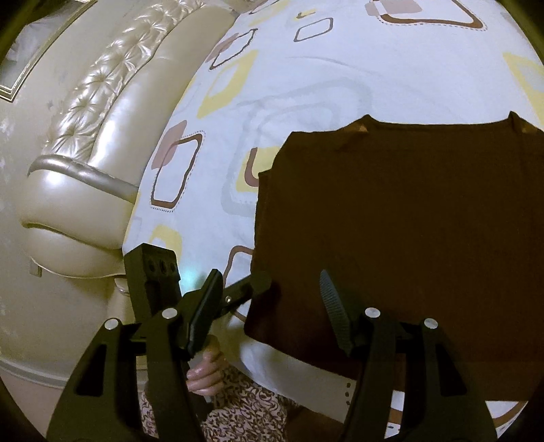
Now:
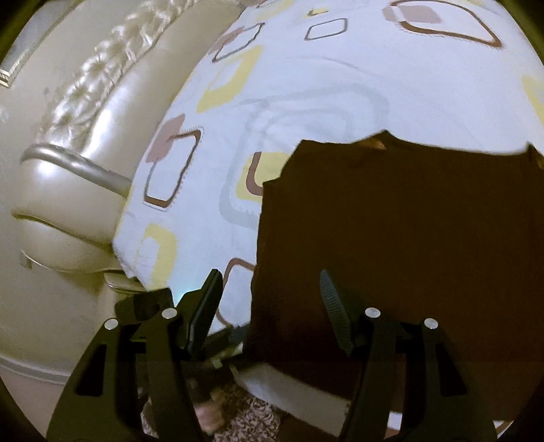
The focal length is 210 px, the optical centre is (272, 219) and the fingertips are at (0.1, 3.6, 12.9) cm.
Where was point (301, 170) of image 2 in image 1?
[292, 161]
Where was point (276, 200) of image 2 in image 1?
[270, 190]
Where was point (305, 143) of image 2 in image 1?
[295, 135]
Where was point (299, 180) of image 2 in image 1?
[291, 172]
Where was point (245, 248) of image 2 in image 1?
[245, 236]
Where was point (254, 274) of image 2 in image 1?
[252, 265]
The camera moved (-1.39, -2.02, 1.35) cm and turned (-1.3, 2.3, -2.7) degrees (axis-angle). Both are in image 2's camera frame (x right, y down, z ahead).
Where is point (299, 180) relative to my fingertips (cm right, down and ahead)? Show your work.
Same point in image 1: (291, 172)
Lens distortion: small
Without the rotation = (291, 172) rotated by (1.3, -2.3, 2.7) degrees = (285, 168)
Parallax in x = 285 - 299 = -14 px
Pixels from centre = 285 - 272 = 13 px
Depth = (focal length × move right - pixels from centre × move ahead) / parallax = (210 × (-1.39) - 13 × 1.35) / (-14) = (-291.9 - 17.55) / (-14) = -309.45 / (-14) = 22.1 cm
Right of the camera ≈ 3.0 cm
Down from the camera ≈ -4.1 cm
Offset = (right, down, depth) - fingertips = (3.0, -4.1, 22.1) - (0.1, 3.6, 12.9) = (2.9, -7.7, 9.2) cm
Between the fingers? no
